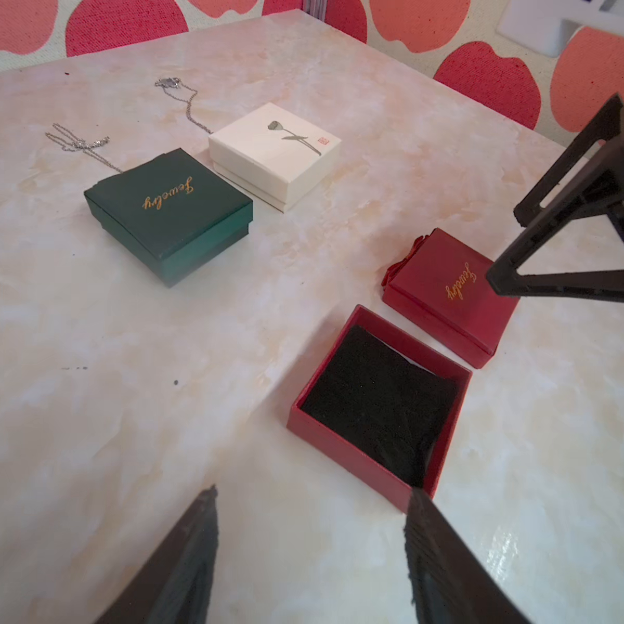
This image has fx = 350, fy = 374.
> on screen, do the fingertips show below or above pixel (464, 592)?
above
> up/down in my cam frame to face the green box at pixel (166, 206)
up
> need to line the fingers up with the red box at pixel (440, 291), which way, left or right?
right
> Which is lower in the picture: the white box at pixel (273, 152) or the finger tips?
the finger tips
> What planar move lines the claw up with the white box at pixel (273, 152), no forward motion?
3.5 cm left, then 6.1 cm up
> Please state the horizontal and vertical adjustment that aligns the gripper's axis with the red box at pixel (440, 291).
9.4 cm right, then 2.2 cm down
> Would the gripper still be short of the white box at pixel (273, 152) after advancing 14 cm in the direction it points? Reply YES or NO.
YES
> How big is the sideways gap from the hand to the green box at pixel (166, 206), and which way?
10.4 cm left
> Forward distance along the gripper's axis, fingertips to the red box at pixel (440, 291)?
17.4 cm
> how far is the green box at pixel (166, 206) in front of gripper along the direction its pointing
18.8 cm
